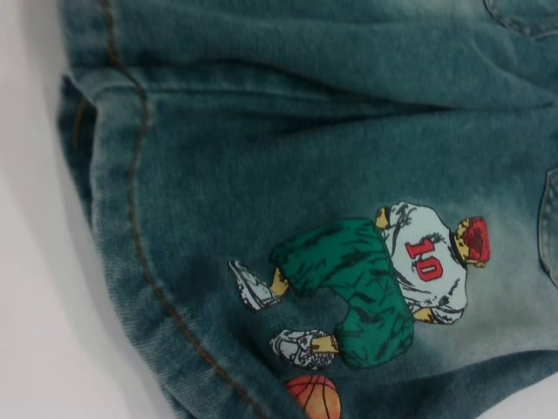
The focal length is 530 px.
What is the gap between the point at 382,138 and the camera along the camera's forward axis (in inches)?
9.23

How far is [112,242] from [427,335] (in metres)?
0.139

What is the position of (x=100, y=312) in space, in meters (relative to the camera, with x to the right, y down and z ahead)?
(-0.055, 0.032, 0.170)

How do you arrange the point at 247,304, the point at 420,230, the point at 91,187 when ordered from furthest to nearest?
the point at 420,230, the point at 247,304, the point at 91,187

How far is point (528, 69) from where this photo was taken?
0.311 metres

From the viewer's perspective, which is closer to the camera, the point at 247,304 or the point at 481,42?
the point at 247,304

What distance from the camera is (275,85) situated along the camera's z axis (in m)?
0.198

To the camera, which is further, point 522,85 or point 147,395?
point 522,85

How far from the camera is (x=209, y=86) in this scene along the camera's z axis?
0.588ft

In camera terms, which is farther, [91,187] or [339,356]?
[339,356]

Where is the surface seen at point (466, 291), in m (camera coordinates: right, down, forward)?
(0.094, 0.038, 0.260)

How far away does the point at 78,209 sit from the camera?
172 millimetres

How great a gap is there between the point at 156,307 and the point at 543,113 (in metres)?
0.241

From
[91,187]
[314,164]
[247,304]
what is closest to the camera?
[91,187]

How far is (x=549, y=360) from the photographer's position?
10.84 inches

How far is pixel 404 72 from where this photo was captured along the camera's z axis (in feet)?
0.746

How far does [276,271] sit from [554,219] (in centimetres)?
20.2

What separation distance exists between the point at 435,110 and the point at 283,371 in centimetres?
14.3

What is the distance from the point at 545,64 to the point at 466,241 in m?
0.132

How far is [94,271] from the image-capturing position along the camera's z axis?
0.561 ft

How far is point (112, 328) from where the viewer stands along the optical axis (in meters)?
0.171

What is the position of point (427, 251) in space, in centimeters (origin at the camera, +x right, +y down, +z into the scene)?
(7.3, 1.9, 25.4)

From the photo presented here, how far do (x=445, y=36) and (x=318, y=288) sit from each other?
0.135 m
